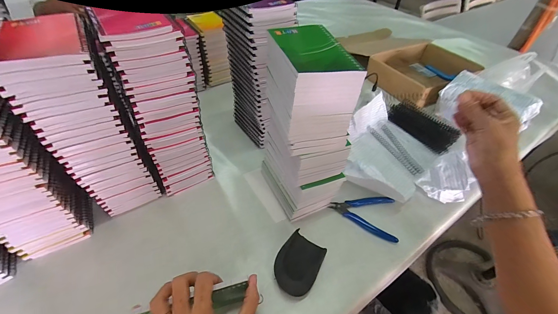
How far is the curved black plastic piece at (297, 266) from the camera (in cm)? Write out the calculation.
Opposite edges: (315, 244), (281, 289)
Physical span ≈ 8.8 cm
Span in pixels = √((315 - 281)² + (289 - 244)²) = 56 px
Focal length ≈ 260 px
Depth = focal length × physical span / span in pixels = 260 × 8.8 / 56 = 40.9 cm
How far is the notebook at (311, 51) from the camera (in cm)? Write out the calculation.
Opposite edges: (268, 30), (364, 69)
Physical span ≈ 12.5 cm
Span in pixels = √((364 - 268)² + (69 - 30)²) = 104 px
Depth = focal length × physical span / span in pixels = 260 × 12.5 / 104 = 31.2 cm
